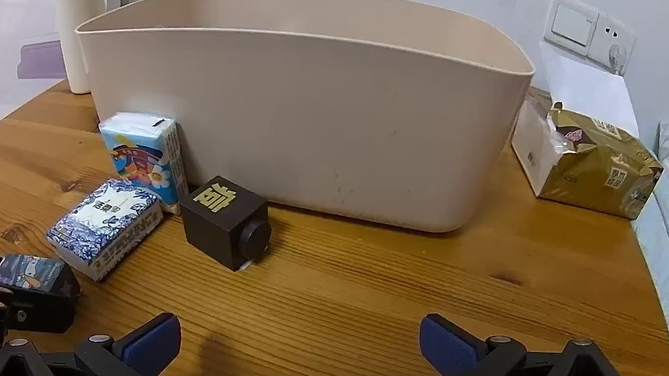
will need to grip the black cube, how wide is it
[cm] 5.2
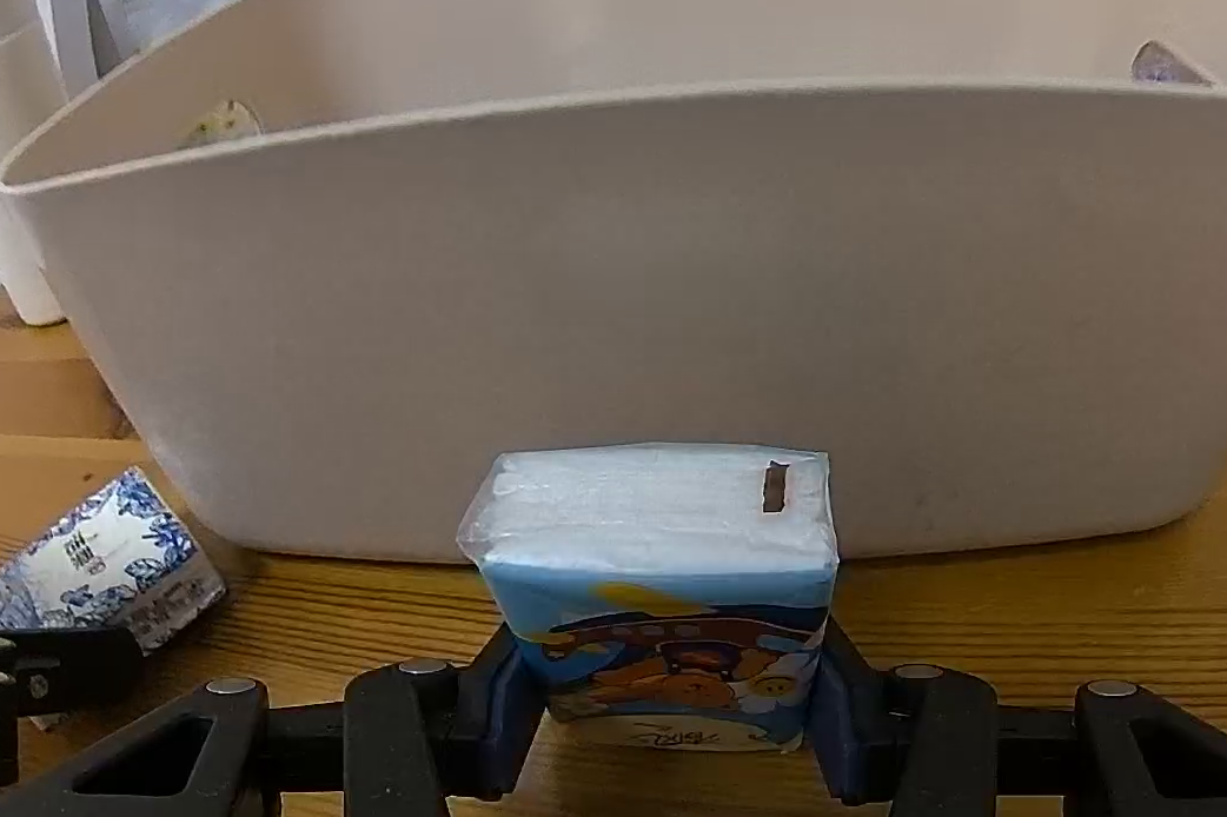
will need to grip the blue-and-white tissue pack at (658, 577), how wide is it
[cm] 4.0
